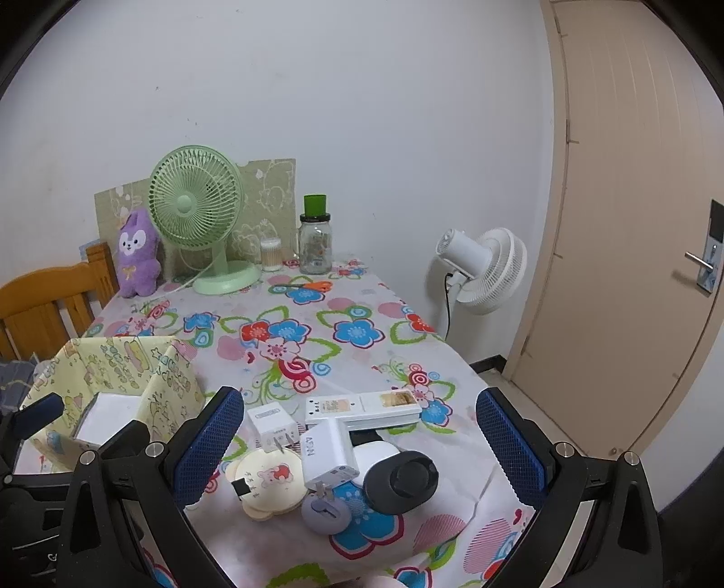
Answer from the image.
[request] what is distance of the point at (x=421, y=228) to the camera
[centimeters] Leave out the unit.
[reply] 86.4
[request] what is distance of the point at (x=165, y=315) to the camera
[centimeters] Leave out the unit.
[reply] 46.9
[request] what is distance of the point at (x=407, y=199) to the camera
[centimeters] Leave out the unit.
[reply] 80.3
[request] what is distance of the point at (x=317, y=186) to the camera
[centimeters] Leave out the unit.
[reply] 69.9
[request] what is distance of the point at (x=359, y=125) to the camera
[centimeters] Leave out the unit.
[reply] 64.9
